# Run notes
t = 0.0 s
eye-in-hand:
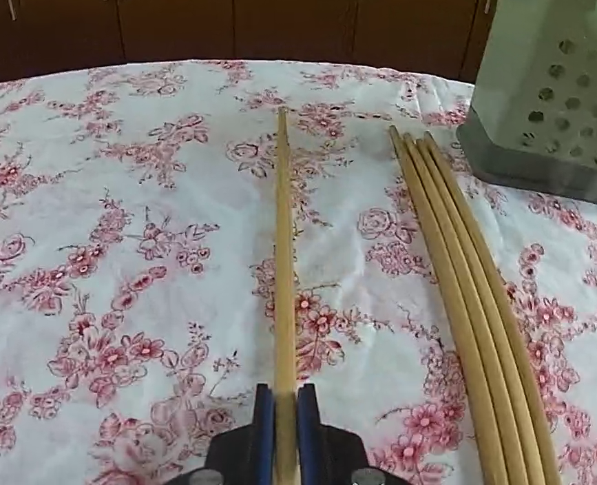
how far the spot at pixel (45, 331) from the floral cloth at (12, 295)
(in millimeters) Taking depth into account, the spot at pixel (45, 331) and the floral cloth at (12, 295) are 28 mm apart.
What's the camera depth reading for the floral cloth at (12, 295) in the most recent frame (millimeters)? Looking through the camera, the floral cloth at (12, 295) in the most recent frame is about 144 mm away.
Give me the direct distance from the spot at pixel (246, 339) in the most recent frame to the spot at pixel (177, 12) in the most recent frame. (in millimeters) A string stretched from the spot at pixel (246, 339) in the most recent frame to the spot at pixel (177, 12) in the most recent frame would measure 1321 mm.
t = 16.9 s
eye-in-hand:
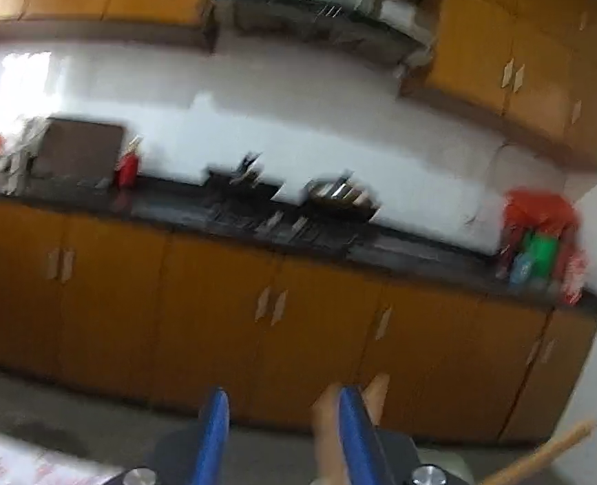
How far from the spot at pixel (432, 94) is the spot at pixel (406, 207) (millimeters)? From the spot at pixel (406, 207) to the spot at pixel (432, 94) it is 569 mm.
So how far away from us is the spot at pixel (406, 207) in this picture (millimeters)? The depth of the spot at pixel (406, 207) is 2005 mm.
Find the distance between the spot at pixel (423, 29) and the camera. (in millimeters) The picture puts the spot at pixel (423, 29) at a depth of 1679 mm.
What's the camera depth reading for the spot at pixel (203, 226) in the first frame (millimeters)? Along the camera's viewing axis, the spot at pixel (203, 226) in the first frame is 176 mm out.
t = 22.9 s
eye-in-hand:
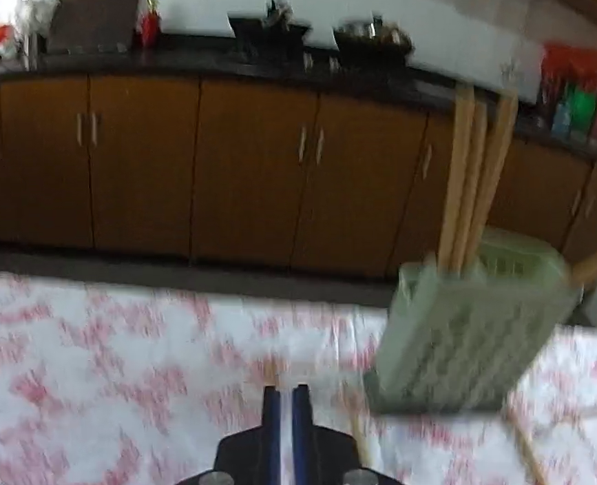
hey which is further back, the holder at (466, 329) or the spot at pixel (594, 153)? Measured from the camera, the farther of the holder at (466, 329) and the spot at pixel (594, 153) is the spot at pixel (594, 153).
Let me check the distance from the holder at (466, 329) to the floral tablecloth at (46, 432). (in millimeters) The holder at (466, 329) and the floral tablecloth at (46, 432) are 303 mm apart.
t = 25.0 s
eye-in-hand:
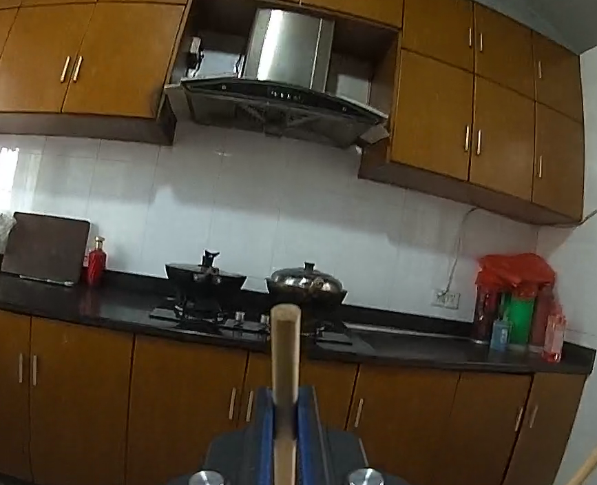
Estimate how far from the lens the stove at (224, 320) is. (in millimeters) From the lens, the stove at (224, 320) is about 1445 mm away.
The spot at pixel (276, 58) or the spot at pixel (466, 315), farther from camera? Between the spot at pixel (276, 58) and the spot at pixel (466, 315), the greater distance from the camera belongs to the spot at pixel (466, 315).
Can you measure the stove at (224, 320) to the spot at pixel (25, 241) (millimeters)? The estimated distance from the spot at pixel (25, 241) to the stove at (224, 320) is 1051 mm.
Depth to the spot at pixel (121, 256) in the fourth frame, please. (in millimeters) The spot at pixel (121, 256) in the fourth frame appears at a camera distance of 1795 mm.
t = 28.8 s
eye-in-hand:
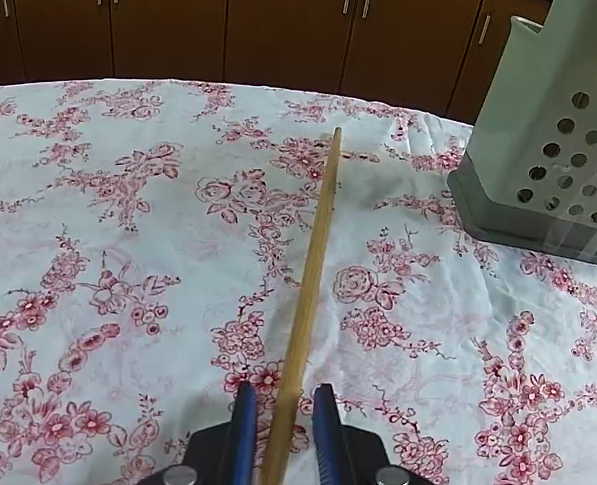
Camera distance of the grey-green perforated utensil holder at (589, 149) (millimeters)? In this image, the depth of the grey-green perforated utensil holder at (589, 149) is roughly 161 mm.
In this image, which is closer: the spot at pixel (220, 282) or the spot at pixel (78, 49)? Looking at the spot at pixel (220, 282) and the spot at pixel (78, 49), what sits nearer the lens is the spot at pixel (220, 282).
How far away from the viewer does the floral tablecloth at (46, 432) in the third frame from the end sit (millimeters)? The picture puts the floral tablecloth at (46, 432) in the third frame from the end at a depth of 237 mm.
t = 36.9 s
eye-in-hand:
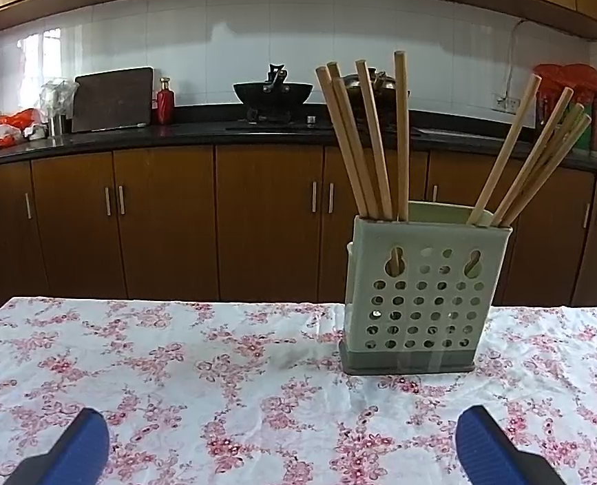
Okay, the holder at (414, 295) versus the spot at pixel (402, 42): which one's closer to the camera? Of the two, the holder at (414, 295) and the spot at pixel (402, 42), the one nearest the camera is the holder at (414, 295).
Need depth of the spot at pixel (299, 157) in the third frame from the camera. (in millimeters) The camera sees the spot at pixel (299, 157) in the third frame at a depth of 1391 mm.
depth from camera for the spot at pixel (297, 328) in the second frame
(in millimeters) From the lens, the spot at pixel (297, 328) in the second frame is about 1440 mm away.
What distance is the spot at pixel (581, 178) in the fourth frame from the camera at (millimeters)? The depth of the spot at pixel (581, 178) in the fourth frame is 1814 mm.
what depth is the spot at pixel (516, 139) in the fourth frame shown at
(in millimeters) The estimated depth of the spot at pixel (516, 139) in the fourth frame shown from the camera is 1742 mm.
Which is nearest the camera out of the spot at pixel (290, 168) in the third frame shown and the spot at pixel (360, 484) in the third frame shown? In the comparison between the spot at pixel (290, 168) in the third frame shown and the spot at pixel (360, 484) in the third frame shown, the closer to the camera is the spot at pixel (360, 484) in the third frame shown.
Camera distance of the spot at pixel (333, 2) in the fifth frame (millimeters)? The spot at pixel (333, 2) in the fifth frame lies at roughly 1113 mm from the camera.
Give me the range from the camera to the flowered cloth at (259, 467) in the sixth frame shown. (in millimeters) The estimated depth of the flowered cloth at (259, 467) in the sixth frame shown from the camera is 252 mm.
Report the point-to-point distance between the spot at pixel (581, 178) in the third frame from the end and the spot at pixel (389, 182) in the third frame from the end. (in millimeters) The direct distance between the spot at pixel (581, 178) in the third frame from the end and the spot at pixel (389, 182) in the third frame from the end works out to 1039 mm.
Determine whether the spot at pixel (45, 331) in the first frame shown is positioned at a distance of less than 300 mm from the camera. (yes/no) yes
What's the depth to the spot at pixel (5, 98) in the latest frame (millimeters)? Along the camera's viewing axis, the spot at pixel (5, 98) in the latest frame is 1827 mm out.
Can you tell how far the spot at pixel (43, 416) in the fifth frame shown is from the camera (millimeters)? Measured from the camera, the spot at pixel (43, 416) in the fifth frame shown is 108 mm away.
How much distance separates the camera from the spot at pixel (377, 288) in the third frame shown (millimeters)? Measured from the camera, the spot at pixel (377, 288) in the third frame shown is 1644 mm away.
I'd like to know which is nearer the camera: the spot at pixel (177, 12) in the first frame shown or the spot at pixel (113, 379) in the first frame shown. Comparing the spot at pixel (177, 12) in the first frame shown with the spot at pixel (113, 379) in the first frame shown, the nearer to the camera is the spot at pixel (113, 379) in the first frame shown.
